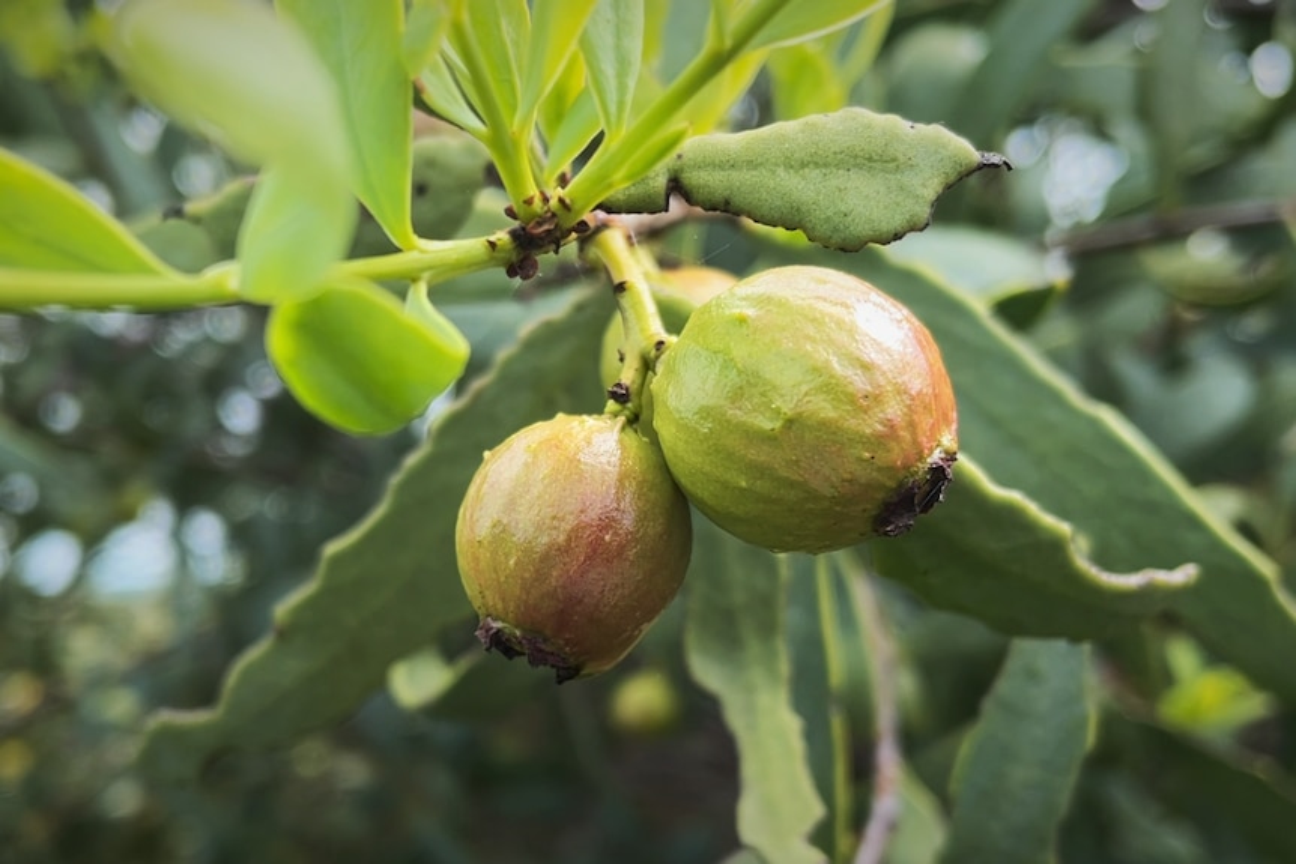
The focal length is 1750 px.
Of the two, the dark spot on fruit at pixel x=525, y=648 and the green leaf at pixel x=384, y=564, the farther is the green leaf.
From the image, the width of the green fruit at pixel x=806, y=412 is estimated at 2.2 centimetres.
When sizing up the fruit stem at pixel x=632, y=314 and the pair of fruit at pixel x=732, y=444, the larger one is the pair of fruit.
